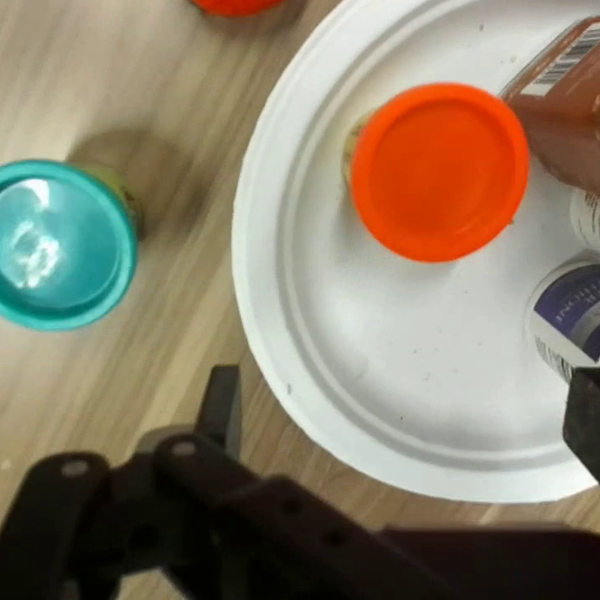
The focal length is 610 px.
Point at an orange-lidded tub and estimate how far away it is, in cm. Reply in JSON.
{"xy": [436, 170], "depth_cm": 17.3}
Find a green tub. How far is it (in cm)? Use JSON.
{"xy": [46, 245], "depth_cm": 18.1}
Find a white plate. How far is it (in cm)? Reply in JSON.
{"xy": [412, 359], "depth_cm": 25.4}
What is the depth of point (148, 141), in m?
0.220
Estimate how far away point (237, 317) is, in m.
0.246
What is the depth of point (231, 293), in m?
0.242
